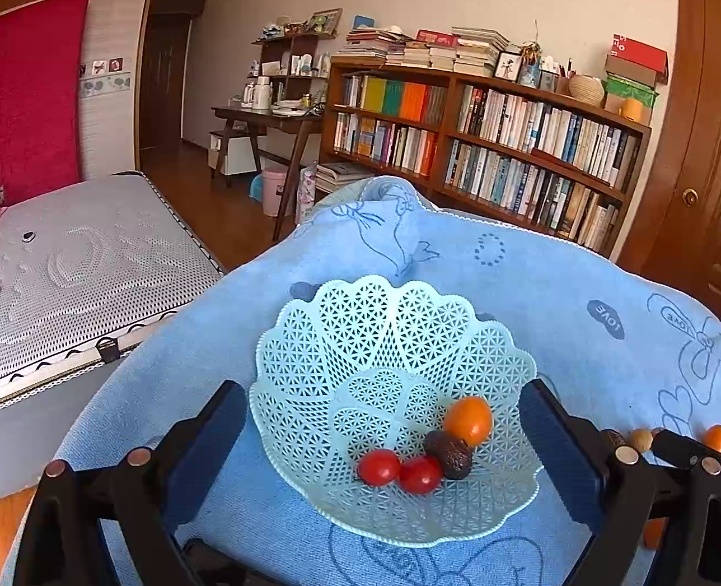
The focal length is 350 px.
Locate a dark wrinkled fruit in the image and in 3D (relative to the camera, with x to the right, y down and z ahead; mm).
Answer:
[451,455], at (57, 105, 200)

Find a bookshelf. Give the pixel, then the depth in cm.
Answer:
(496, 145), 118.6 cm

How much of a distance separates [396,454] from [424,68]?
153.3cm

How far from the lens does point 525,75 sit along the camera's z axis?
102.7 centimetres

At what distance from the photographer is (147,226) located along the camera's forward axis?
4.002ft

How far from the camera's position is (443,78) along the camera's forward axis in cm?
125.9

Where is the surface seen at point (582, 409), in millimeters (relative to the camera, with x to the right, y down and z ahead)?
(216, 116, 273)

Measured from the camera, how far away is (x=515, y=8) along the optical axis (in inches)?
39.56

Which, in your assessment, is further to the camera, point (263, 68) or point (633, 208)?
point (263, 68)

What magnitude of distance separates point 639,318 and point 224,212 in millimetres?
2462

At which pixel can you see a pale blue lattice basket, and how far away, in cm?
(384, 347), 29.9 cm

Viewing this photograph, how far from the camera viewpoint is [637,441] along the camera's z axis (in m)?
0.223

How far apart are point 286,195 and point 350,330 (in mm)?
1922

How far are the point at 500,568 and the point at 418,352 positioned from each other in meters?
0.195

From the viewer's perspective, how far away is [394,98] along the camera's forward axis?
154.5 cm

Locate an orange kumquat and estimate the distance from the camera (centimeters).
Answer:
[469,420], 22.6 centimeters

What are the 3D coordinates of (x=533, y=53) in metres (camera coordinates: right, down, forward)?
(0.654, -0.926, 0.966)

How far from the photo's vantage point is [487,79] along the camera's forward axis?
109.7cm

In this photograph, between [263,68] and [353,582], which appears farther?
[263,68]

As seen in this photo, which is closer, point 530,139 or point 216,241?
point 530,139

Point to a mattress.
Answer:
(76, 280)

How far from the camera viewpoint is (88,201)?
135.4 centimetres
